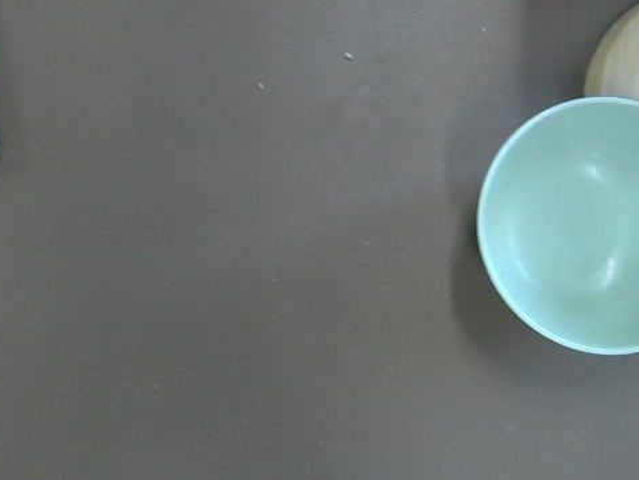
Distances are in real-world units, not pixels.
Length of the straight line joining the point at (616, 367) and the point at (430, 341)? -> About 111mm.
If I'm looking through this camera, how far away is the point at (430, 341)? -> About 366mm.
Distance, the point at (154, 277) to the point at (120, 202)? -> About 49mm.
